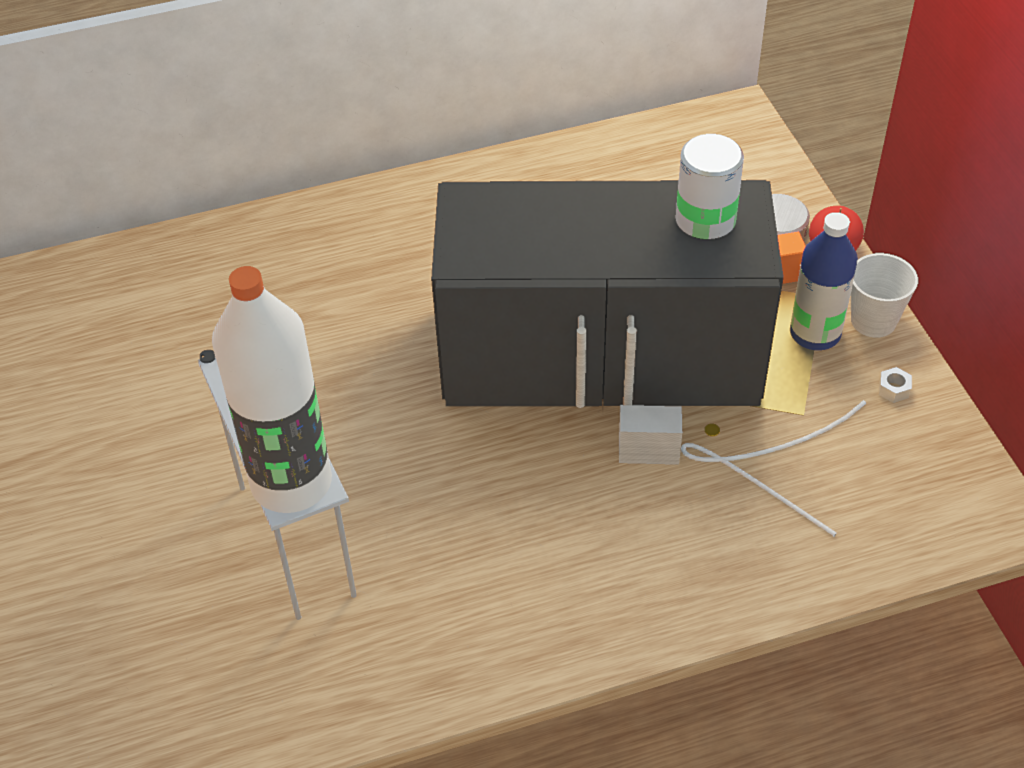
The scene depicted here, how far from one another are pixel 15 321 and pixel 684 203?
947 mm

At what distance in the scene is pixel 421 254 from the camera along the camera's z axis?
2151mm

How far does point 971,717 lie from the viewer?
8.257 feet

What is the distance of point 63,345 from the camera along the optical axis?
80.85 inches

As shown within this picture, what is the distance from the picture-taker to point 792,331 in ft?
6.639

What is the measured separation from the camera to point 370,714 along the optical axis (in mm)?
1684

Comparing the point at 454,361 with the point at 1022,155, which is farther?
the point at 1022,155

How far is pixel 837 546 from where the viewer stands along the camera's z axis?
181.4 cm

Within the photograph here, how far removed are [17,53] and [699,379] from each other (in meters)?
0.982

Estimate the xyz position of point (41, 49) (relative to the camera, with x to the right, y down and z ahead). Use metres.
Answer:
(-0.616, -0.438, 1.968)

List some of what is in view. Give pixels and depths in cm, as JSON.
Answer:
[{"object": "nut", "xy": [897, 379], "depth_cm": 196.9}, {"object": "can", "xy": [709, 186], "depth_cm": 176.3}]

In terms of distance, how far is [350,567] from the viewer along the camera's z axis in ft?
5.695

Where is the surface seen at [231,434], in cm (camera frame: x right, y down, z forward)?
(-30.9, 5.6, 165.9)

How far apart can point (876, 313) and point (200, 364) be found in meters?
0.879

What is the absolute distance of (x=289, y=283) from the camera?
212.0 centimetres

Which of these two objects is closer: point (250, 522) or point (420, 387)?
point (250, 522)

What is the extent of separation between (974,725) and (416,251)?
1235 millimetres
